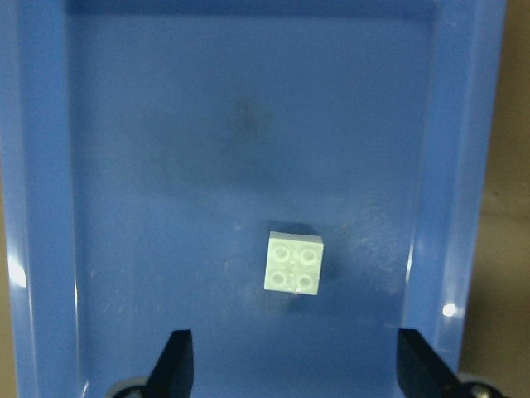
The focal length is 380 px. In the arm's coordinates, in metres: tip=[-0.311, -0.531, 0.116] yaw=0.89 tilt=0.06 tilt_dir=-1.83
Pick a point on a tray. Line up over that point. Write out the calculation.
Tray: pixel (148, 165)
Going straight down, the gripper lands at: (293, 269)
Error right in the picture ~ -0.102 m
Error up in the picture ~ 0.068 m
Picture right, in the arm's axes = (cos(yaw), sin(yaw)) = (cos(0.89), sin(0.89)) = (0.629, 0.777)
Picture up, in the arm's axes = (-sin(yaw), cos(yaw)) = (-0.777, 0.629)
Move = error right * picture right + error up * picture up = -0.102 * (0.629, 0.777) + 0.068 * (-0.777, 0.629) = (-0.117, -0.036) m
New position = tip + move = (-0.311, -0.531) + (-0.117, -0.036) = (-0.428, -0.567) m
Distance to move = sqrt((-0.117)**2 + (-0.036)**2) = 0.122 m
Already lined up (within 0.02 m)? 0.122 >= 0.02, so no
